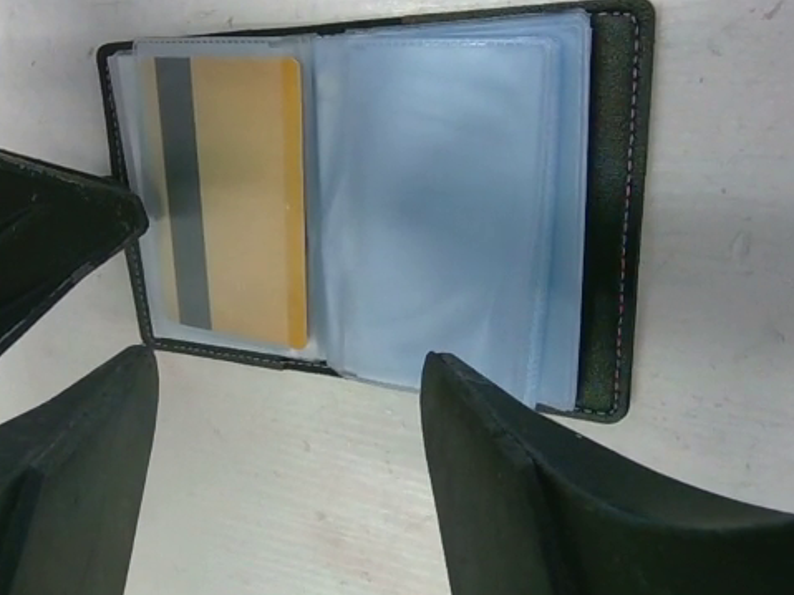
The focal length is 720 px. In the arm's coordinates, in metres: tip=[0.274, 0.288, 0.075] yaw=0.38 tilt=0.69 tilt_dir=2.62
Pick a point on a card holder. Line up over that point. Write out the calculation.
Card holder: pixel (620, 17)
Spot straight below the gripper: (387, 275)
Gap right in the picture ≈ 0.050 m
Gap up in the picture ≈ 0.067 m
Picture right, in the arm's axes = (cos(yaw), sin(yaw)) = (cos(0.38), sin(0.38)) = (0.929, 0.371)
Picture up, in the arm's axes = (-sin(yaw), cos(yaw)) = (-0.371, 0.929)
Move = gap right · picture right + gap up · picture up = 0.050 · (0.929, 0.371) + 0.067 · (-0.371, 0.929) = (0.022, 0.081) m
Target = tip + move = (0.274, 0.288) + (0.022, 0.081) = (0.296, 0.369) m
Distance to move = √(0.022² + 0.081²) = 0.084 m
Lined up before moving (within 0.02 m)? 0.084 ≥ 0.02, so no
